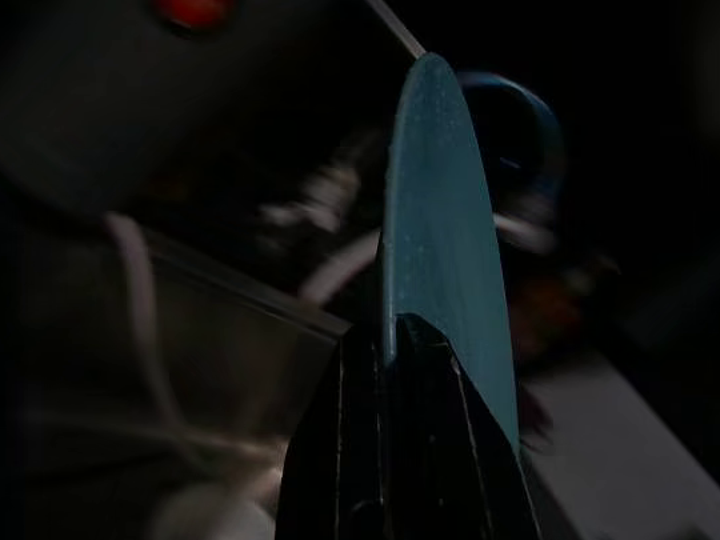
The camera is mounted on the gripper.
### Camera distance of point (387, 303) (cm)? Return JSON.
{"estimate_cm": 9.9}

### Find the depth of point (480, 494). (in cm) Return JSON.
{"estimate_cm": 6.6}

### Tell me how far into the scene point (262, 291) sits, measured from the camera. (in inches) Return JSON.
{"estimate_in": 19.1}

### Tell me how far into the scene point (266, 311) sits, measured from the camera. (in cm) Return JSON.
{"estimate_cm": 49.3}

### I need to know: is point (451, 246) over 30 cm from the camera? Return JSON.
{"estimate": false}

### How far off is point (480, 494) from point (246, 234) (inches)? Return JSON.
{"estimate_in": 18.0}

